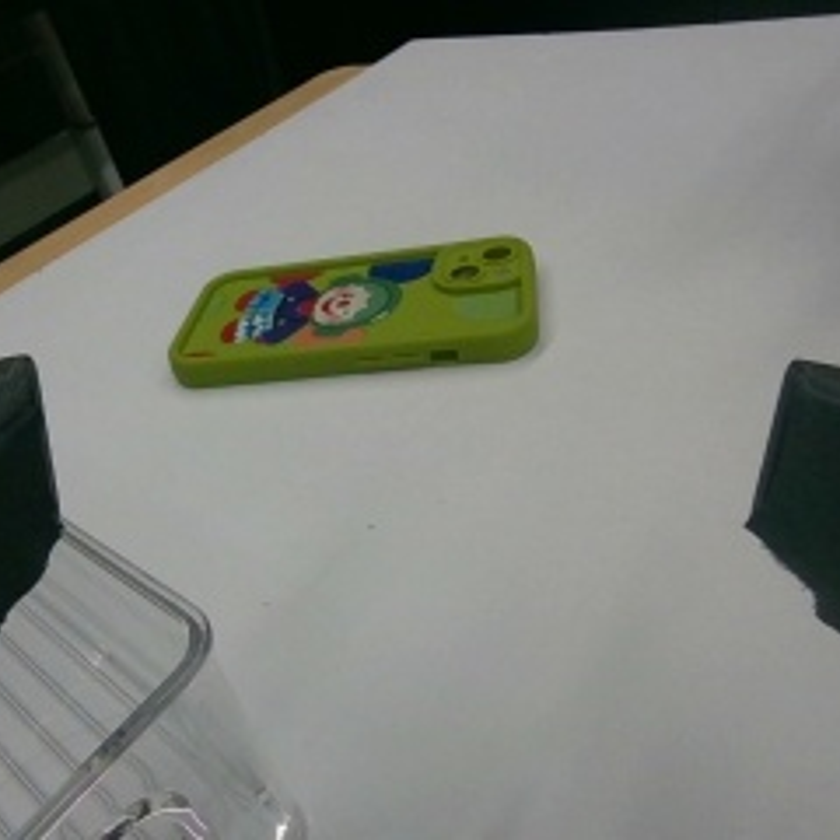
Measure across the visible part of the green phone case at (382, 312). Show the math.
Real size: about 14.9 cm
Opposite edges: (176, 338), (534, 293)
Apparent size = sqrt((534 - 176)^2 + (338 - 293)^2) = 361 px
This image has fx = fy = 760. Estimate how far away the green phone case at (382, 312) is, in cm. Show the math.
Depth = focal length * real size / apparent size = 760 * 14.9 / 361 = 31.4 cm
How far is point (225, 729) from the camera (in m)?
0.190
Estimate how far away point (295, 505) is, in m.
0.248
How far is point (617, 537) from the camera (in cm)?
21.0
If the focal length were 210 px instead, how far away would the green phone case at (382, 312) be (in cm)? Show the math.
Depth = focal length * real size / apparent size = 210 * 14.9 / 361 = 8.7 cm
